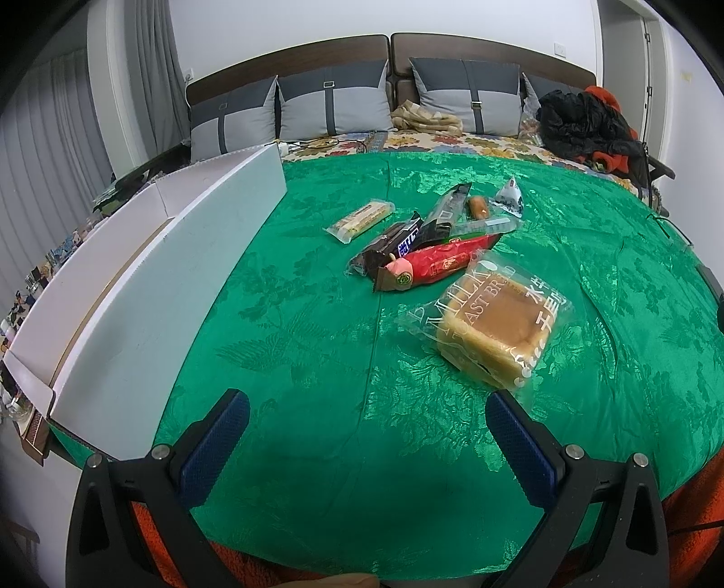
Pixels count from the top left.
Question: Can you tell me whether the yellow wafer pack at (362,220) or the dark chocolate bar at (394,244) is closer to the camera?
Answer: the dark chocolate bar

Question: What distance separates the black stick pack at (446,211) from the green bedspread at (294,353)?
Answer: 9.0 inches

Question: What is the distance between the camera and the green bedspread at (294,353)?
Answer: 8.7 inches

Question: What is the distance between the camera and the black stick pack at (446,211)?
Answer: 11.9 inches

Question: Next: the red packet at (435,267) or the long white box at (150,290), which is closer to the camera?
Answer: the long white box

Question: Please tell me the depth of the bagged milk toast bread at (493,330) as seen from the camera.
Answer: 6.2 inches

Question: Farther one, the small silver triangle pack at (509,199) or the spot at pixel (149,338)?
Answer: the small silver triangle pack at (509,199)

